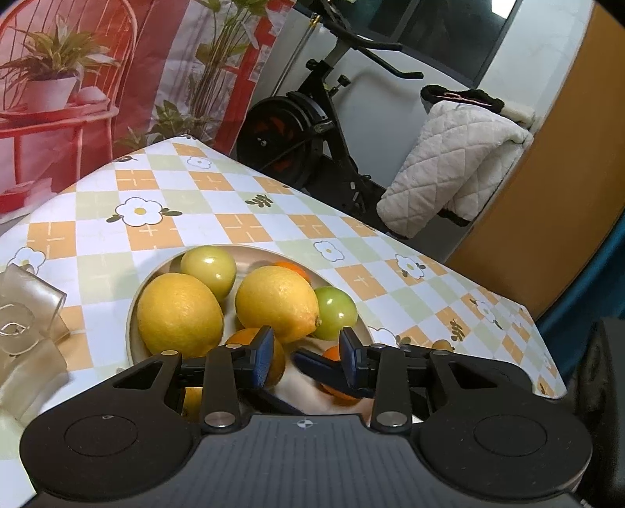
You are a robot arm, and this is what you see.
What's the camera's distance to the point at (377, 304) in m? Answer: 0.339 m
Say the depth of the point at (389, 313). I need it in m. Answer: 0.335 m
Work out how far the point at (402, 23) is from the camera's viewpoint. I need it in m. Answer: 1.055 m
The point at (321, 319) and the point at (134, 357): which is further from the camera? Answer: the point at (321, 319)
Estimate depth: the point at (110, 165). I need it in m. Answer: 0.318 m
